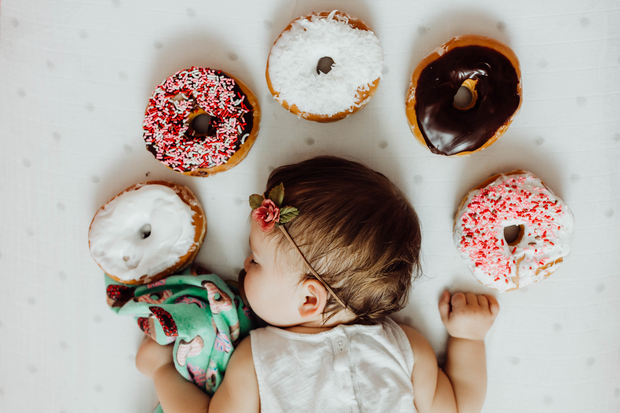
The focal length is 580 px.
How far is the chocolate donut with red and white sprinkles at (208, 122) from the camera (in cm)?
46.8
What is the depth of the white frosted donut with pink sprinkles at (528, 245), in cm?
46.7
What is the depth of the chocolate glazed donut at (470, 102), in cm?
45.5
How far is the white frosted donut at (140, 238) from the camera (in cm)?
48.0
